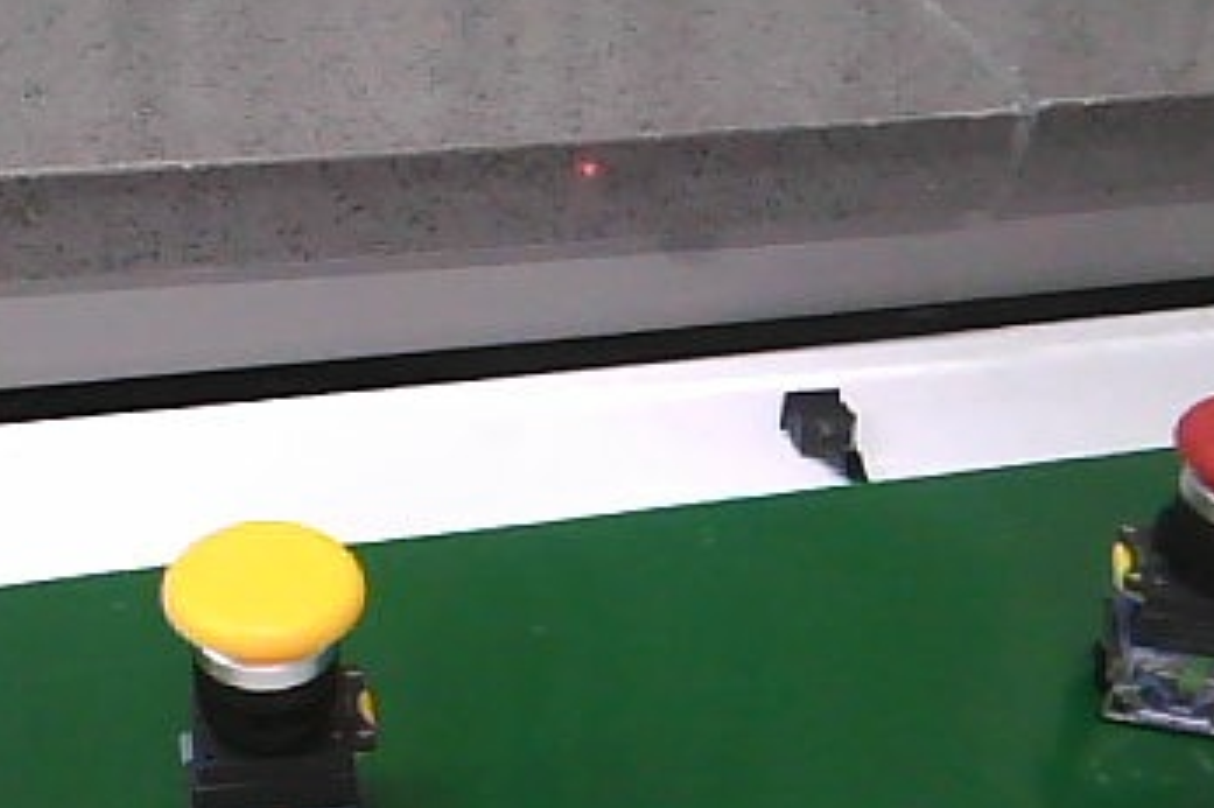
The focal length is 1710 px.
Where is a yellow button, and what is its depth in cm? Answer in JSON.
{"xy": [260, 589], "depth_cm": 30.8}
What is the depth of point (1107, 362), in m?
0.66
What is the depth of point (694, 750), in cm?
39.4
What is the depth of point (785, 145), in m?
0.59
